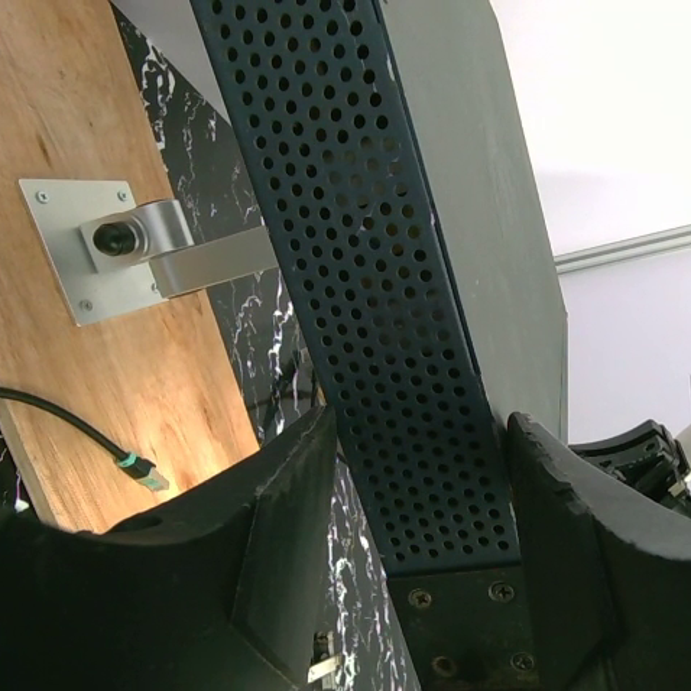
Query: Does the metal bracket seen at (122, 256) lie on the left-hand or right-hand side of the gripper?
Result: left
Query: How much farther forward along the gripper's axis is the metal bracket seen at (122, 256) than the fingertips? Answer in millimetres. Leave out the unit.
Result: 221
